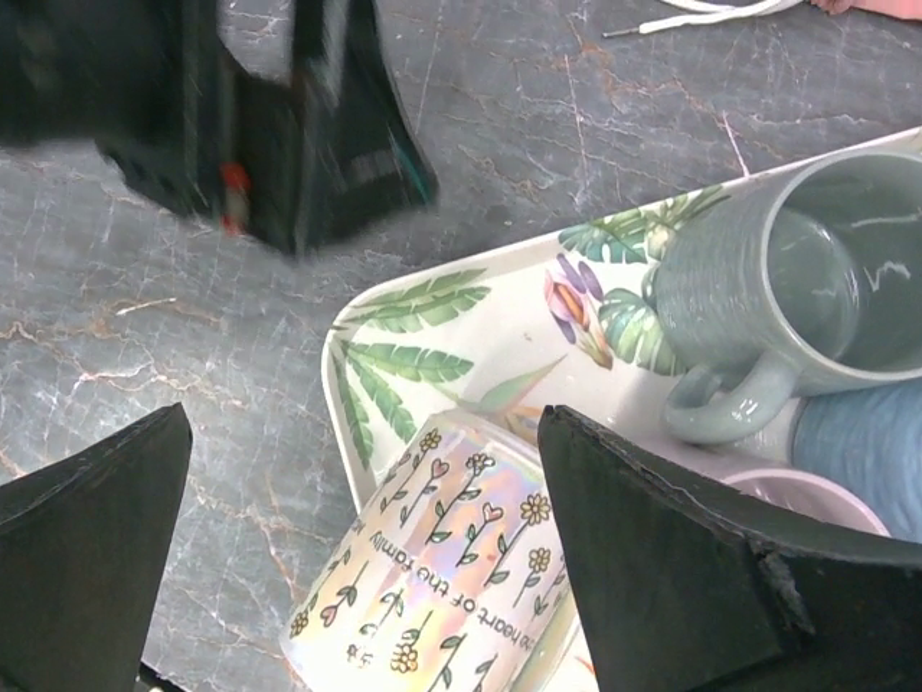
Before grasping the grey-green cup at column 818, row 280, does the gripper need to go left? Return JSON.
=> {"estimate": false}
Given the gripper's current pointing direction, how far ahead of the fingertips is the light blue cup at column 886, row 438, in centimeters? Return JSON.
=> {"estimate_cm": 5.0}
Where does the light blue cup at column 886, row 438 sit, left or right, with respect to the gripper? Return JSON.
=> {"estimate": "right"}
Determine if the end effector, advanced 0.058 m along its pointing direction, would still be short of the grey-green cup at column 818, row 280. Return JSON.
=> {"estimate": true}
